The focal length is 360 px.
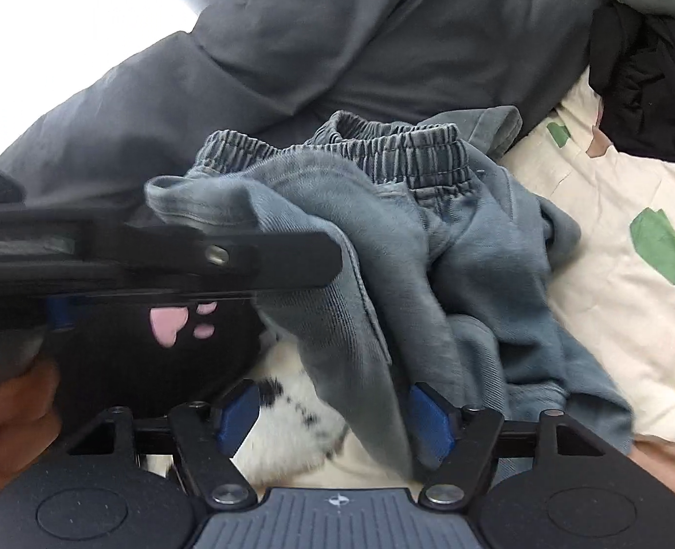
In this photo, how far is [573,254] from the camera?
0.909ft

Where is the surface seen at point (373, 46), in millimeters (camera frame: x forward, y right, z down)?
(355, 39, -258)

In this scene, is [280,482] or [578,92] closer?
[280,482]

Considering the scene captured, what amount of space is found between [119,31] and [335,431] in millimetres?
638

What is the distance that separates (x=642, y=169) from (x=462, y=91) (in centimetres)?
22.4

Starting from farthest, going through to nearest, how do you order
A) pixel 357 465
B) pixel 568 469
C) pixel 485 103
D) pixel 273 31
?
pixel 485 103 > pixel 273 31 > pixel 357 465 > pixel 568 469

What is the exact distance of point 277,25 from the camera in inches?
13.19

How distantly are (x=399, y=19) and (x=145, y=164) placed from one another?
0.344 m

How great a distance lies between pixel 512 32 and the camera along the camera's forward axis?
1.112 feet

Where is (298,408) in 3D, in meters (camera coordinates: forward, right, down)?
(0.316, -0.036, 0.121)

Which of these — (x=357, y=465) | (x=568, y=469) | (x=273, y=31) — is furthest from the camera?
(x=273, y=31)

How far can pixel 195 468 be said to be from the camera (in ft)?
0.206

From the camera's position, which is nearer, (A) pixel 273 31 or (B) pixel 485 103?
(A) pixel 273 31

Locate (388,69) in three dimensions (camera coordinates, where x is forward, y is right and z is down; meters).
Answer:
(0.367, 0.057, -0.234)

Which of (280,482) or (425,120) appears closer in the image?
(280,482)

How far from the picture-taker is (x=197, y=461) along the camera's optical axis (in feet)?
0.214

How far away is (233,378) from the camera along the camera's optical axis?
347 millimetres

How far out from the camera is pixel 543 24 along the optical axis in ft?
1.062

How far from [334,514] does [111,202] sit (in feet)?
1.559

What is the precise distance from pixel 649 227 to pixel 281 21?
423 mm

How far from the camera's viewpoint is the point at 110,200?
400mm

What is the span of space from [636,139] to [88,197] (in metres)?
0.660

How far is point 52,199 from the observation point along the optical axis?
14.94 inches
